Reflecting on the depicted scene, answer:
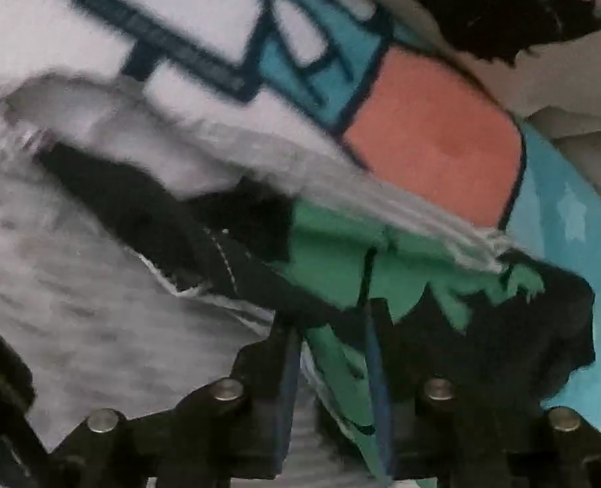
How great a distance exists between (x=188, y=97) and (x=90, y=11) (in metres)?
0.062

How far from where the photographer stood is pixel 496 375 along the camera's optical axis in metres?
0.204

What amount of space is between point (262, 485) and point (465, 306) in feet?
0.446

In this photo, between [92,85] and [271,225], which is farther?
[271,225]

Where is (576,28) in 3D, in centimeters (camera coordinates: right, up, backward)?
(11.3, 8.7, -12.3)

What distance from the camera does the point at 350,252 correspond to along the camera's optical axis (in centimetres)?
17.8

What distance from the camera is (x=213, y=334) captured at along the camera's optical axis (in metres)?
0.146

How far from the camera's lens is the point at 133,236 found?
0.123m

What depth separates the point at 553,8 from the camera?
12.0 centimetres

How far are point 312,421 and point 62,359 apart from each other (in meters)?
0.100

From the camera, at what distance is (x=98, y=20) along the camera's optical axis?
0.457 feet

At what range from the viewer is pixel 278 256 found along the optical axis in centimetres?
16.6

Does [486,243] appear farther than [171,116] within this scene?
Yes

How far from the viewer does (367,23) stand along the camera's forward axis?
0.650ft

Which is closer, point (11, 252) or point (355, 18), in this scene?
point (11, 252)

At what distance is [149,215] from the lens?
4.83 inches

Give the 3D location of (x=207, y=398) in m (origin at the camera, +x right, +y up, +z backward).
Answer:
(-0.020, -0.032, -0.080)

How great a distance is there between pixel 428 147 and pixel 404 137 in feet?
0.057

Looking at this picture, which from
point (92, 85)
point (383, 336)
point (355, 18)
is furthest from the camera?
point (355, 18)

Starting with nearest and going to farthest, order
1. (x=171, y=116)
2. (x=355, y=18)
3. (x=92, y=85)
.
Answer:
(x=92, y=85), (x=171, y=116), (x=355, y=18)

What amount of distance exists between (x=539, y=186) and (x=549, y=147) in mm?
44

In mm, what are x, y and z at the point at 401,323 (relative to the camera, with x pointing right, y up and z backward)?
(48, -38, -188)

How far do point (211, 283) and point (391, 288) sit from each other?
3.73 inches
